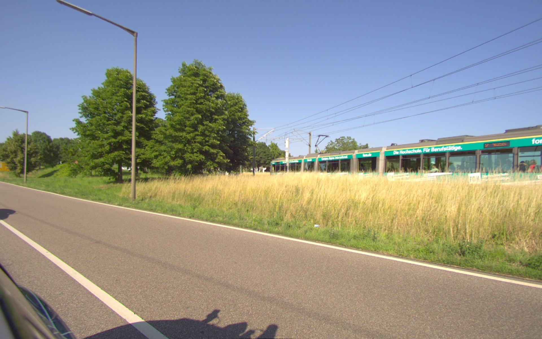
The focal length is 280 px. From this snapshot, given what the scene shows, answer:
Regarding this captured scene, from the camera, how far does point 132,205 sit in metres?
13.1

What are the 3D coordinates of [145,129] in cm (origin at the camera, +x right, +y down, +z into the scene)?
(-1152, -356, 2666)

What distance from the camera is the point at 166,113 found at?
82.2 feet

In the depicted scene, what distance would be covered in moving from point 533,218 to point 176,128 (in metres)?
21.8

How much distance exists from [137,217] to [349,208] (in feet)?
23.0

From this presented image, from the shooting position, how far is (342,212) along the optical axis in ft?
26.9

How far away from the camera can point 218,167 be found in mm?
26172

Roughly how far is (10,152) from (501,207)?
253 ft

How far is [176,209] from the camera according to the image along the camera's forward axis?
10912 millimetres

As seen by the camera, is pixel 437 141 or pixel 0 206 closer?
pixel 0 206

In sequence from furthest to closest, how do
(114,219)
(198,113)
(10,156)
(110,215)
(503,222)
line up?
(10,156) → (198,113) → (110,215) → (114,219) → (503,222)

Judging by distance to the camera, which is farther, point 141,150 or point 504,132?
point 141,150

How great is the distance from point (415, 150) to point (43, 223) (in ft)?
67.4

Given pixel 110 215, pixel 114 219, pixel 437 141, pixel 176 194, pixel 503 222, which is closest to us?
pixel 503 222

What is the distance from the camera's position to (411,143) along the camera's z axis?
20.2 meters

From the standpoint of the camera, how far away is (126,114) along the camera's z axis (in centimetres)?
2568

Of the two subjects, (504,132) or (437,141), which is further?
(437,141)

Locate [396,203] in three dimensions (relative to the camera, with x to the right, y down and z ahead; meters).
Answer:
(3.63, 0.95, 7.89)

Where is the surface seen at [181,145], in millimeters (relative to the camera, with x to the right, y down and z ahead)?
(-6913, -1789, 22948)

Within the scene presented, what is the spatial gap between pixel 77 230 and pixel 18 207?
8.51 metres

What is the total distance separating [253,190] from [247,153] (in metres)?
18.8

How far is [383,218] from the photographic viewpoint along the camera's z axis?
7.47 m

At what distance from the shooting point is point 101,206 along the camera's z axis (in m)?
13.3
